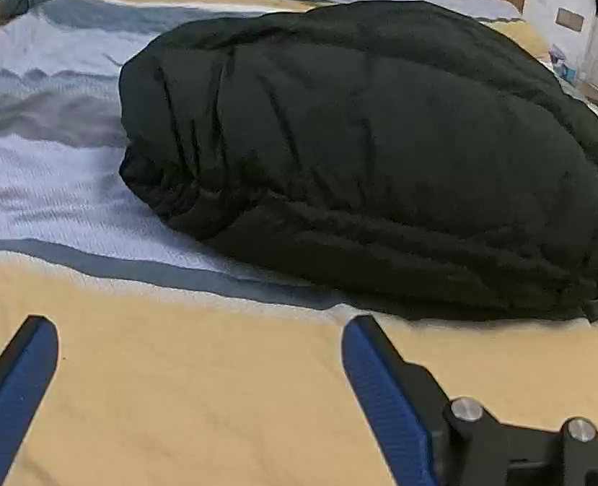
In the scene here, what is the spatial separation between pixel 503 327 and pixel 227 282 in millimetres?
224

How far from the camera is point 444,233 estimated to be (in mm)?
316

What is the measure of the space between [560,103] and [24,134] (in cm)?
59.8

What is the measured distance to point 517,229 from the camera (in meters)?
0.314

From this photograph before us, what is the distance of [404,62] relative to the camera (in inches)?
13.29

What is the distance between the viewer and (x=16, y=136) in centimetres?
43.2

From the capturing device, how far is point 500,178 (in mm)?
310

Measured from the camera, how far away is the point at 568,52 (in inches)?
69.20

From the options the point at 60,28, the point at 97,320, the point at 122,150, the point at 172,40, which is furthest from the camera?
the point at 60,28

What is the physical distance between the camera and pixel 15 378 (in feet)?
0.259

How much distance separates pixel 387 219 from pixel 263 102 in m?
0.121

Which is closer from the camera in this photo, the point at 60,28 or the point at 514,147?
the point at 514,147

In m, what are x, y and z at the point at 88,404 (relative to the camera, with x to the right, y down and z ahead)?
(-0.119, 0.099, 0.229)

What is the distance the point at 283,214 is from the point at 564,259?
9.02 inches

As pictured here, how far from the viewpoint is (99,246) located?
0.331 metres

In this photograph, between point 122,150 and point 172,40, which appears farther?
point 122,150

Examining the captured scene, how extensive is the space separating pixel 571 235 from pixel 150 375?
0.331 m

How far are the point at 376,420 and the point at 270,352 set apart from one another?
19.3 cm

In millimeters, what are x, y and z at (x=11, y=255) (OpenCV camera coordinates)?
(-228, 14, 303)

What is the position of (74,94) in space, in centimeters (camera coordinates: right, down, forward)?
(-31.5, -21.2, 54.9)

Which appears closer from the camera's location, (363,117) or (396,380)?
(396,380)

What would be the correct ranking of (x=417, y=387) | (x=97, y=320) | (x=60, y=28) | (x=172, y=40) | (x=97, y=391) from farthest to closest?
(x=60, y=28) → (x=172, y=40) → (x=97, y=320) → (x=97, y=391) → (x=417, y=387)

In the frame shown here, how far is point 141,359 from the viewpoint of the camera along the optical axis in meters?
0.262
